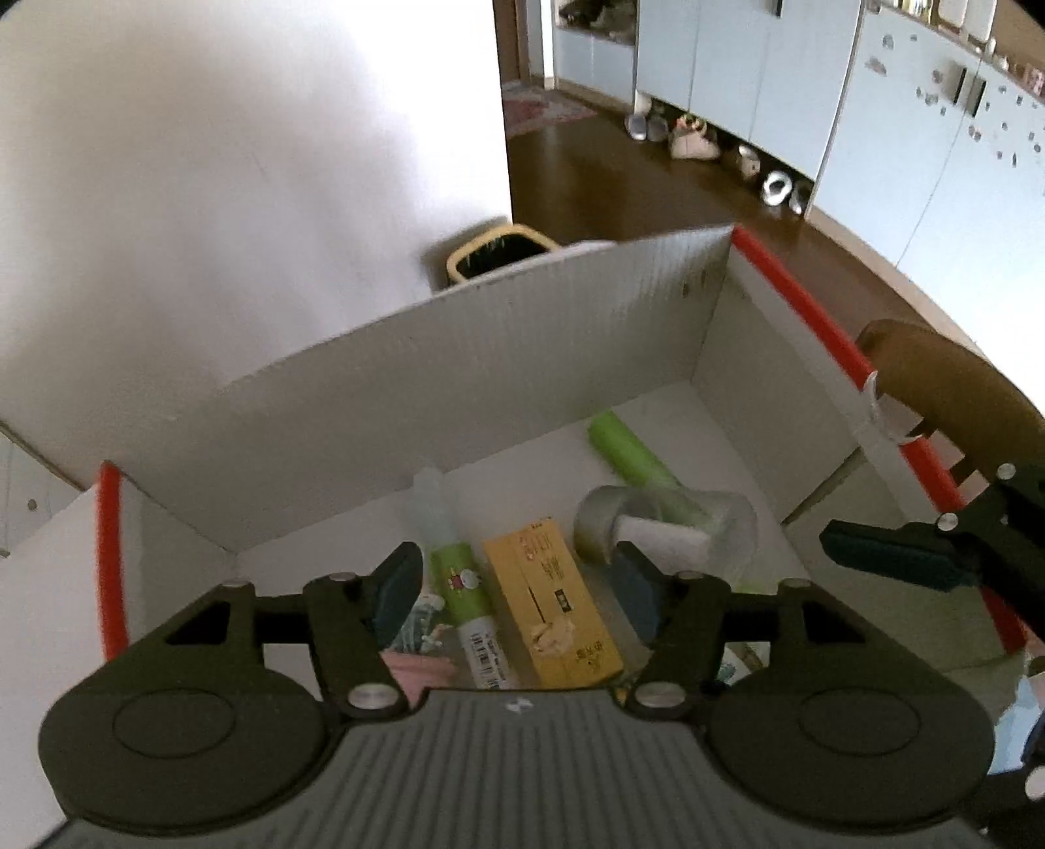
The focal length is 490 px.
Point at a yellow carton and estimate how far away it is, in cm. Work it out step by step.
Position in the image: (542, 588)
Edges: (516, 624), (588, 592)
Size in the image = sqrt((588 - 516)**2 + (624 - 592)**2) = 79 px
Physical size ~ 3.1 cm
Depth = focal length * physical size / size in the image = 490 * 3.1 / 79 = 19.2 cm
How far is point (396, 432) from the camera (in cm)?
20.5
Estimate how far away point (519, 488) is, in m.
0.243
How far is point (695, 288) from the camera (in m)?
0.204
